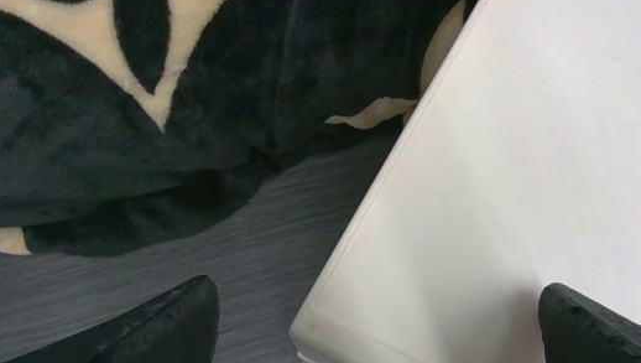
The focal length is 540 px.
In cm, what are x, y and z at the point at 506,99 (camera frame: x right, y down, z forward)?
(5.9, -2.6, 16.7)

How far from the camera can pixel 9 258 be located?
0.385 m

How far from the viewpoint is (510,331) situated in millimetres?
139

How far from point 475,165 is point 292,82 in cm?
17.6

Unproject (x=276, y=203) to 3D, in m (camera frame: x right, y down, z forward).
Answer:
(-0.032, 0.017, 0.405)

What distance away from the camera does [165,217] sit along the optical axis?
1.242ft

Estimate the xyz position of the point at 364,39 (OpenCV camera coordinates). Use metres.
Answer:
(0.026, -0.080, 0.310)

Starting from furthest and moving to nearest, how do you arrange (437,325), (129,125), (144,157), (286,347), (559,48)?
(286,347), (144,157), (129,125), (559,48), (437,325)

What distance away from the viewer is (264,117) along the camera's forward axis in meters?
0.328

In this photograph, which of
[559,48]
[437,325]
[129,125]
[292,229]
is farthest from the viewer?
[292,229]

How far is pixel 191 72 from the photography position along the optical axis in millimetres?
290

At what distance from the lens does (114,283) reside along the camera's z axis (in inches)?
14.99

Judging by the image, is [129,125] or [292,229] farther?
[292,229]

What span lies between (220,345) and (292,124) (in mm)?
157

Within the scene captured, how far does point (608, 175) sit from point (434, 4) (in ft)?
0.593

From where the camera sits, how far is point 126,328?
106mm

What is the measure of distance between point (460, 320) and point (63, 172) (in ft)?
0.830

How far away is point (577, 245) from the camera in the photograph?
0.149m

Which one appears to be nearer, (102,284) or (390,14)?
(390,14)

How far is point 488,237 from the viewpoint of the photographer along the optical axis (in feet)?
0.491

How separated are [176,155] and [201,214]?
69 millimetres

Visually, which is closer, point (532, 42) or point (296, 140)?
point (532, 42)

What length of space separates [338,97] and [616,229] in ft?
0.703
